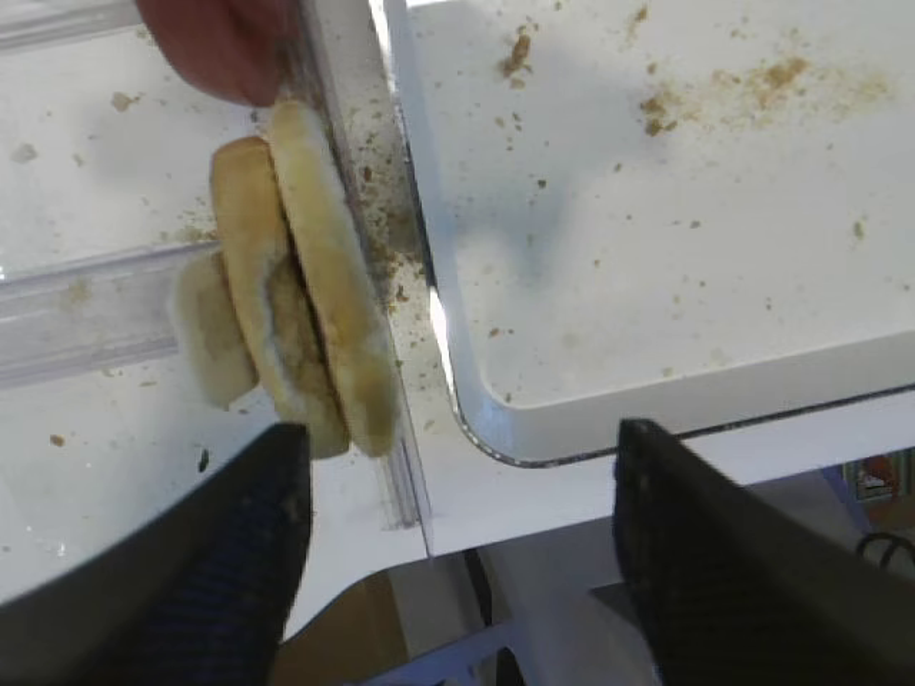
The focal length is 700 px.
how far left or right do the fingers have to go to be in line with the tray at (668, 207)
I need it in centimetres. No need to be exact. Approximately 7 centimetres right.
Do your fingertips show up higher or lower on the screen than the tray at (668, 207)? In the image, the fingertips appear lower than the tray at (668, 207).
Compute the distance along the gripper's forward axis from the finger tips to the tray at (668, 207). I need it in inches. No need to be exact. The tray at (668, 207): 5 inches.
